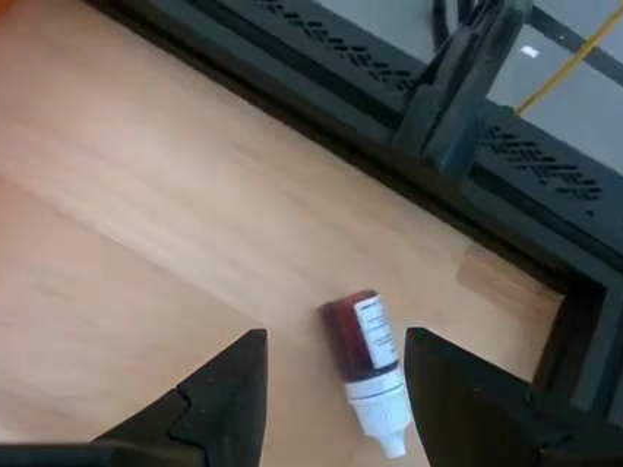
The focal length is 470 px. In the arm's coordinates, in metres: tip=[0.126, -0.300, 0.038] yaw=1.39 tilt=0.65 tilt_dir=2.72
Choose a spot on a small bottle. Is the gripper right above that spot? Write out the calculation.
Small bottle: pixel (360, 331)
Where the gripper would land: (302, 358)
Offset right in the image ~ 0.015 m
Offset up in the image ~ 0.007 m
Image right, in the arm's axes = (cos(yaw), sin(yaw)) = (cos(1.39), sin(1.39)) = (0.180, 0.984)
Image up, in the arm's axes = (-sin(yaw), cos(yaw)) = (-0.984, 0.180)
Move = offset right * image right + offset up * image up = 0.015 * (0.180, 0.984) + 0.007 * (-0.984, 0.180) = (-0.004, 0.016) m
Target = tip + move = (0.126, -0.300) + (-0.004, 0.016) = (0.122, -0.284) m
Distance to move = sqrt((-0.004)**2 + 0.016**2) = 0.016 m
Lined up (within 0.02 m)? 0.016 < 0.02, so yes
